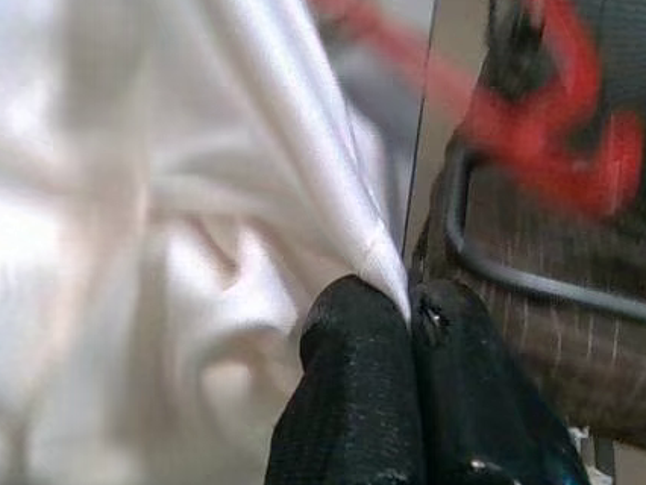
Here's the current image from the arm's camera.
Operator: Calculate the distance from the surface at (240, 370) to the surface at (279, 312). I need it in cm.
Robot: Just about 1.3 cm.
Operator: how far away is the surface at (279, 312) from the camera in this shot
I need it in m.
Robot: About 0.098 m from the camera.
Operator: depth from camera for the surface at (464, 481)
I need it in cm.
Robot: That's 6.0 cm.
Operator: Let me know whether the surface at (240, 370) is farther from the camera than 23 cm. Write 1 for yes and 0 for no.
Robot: 0
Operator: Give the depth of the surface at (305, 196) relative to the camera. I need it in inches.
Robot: 3.7 in from the camera.
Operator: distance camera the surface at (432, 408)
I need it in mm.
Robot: About 68 mm.
